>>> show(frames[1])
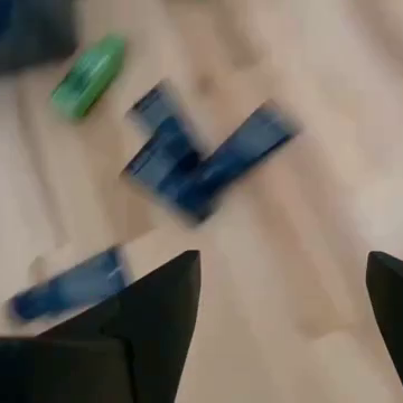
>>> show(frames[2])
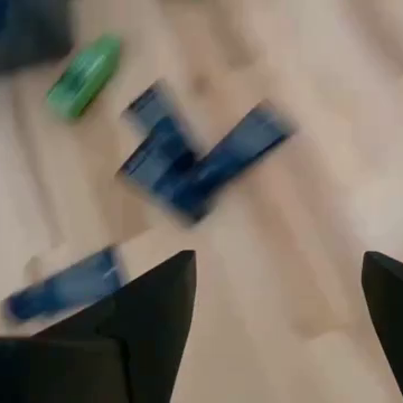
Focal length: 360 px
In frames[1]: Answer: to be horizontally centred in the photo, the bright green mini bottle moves right.
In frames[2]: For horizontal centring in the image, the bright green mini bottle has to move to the right.
